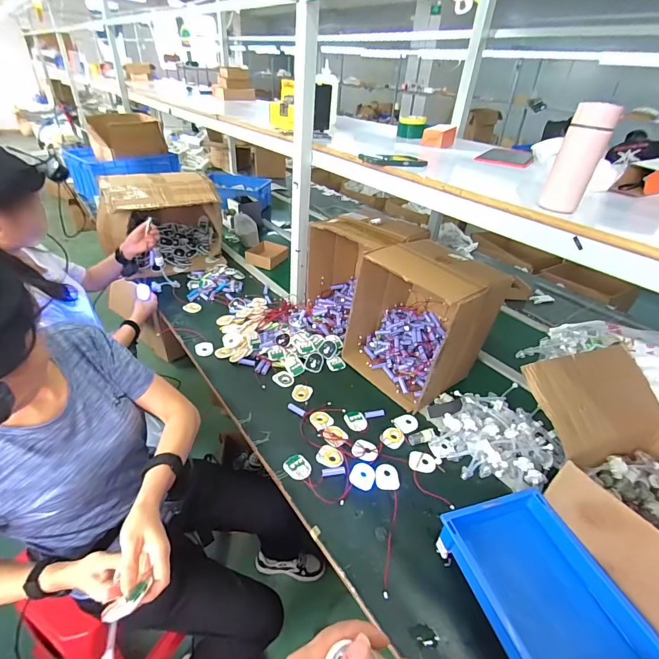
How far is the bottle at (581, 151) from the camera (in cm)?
61.7
